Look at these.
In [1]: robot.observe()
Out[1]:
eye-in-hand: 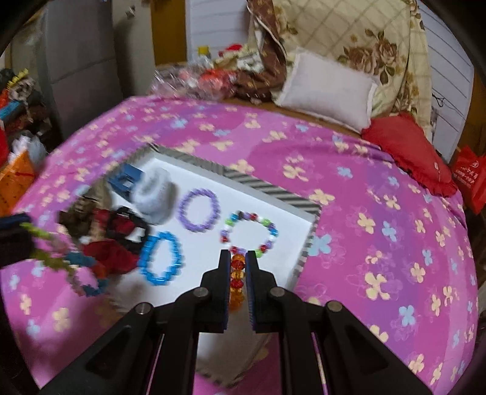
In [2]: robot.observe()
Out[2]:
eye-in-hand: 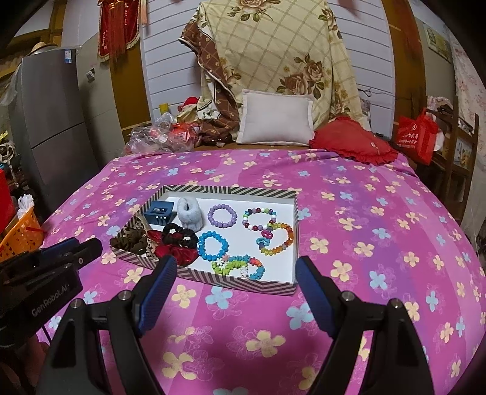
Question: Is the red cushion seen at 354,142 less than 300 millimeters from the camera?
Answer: nope

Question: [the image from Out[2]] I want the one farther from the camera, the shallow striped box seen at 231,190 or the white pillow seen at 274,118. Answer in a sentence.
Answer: It's the white pillow.

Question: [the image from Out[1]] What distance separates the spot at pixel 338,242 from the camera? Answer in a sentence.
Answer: It's about 225 millimeters away.

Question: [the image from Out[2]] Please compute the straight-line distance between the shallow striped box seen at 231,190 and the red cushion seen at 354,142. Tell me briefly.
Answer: roughly 590 millimeters

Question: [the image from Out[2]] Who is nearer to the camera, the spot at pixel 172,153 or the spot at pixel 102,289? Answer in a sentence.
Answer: It's the spot at pixel 102,289.

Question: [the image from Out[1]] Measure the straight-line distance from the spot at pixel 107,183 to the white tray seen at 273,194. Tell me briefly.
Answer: ~282 millimeters

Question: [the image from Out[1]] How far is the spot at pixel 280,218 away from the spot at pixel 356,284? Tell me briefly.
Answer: Straight line: 139 millimeters.

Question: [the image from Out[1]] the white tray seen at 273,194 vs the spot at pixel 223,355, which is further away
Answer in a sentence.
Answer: That would be the white tray seen at 273,194.

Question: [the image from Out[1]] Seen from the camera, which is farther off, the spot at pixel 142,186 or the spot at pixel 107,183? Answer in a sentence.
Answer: The spot at pixel 107,183 sits farther back.

